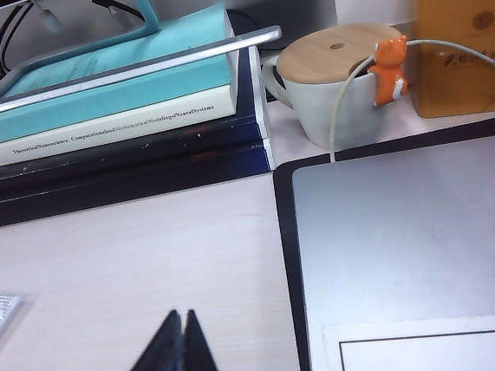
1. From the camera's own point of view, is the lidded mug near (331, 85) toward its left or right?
right
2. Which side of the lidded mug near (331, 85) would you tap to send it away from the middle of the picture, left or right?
left
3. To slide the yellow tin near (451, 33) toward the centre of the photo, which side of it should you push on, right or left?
right
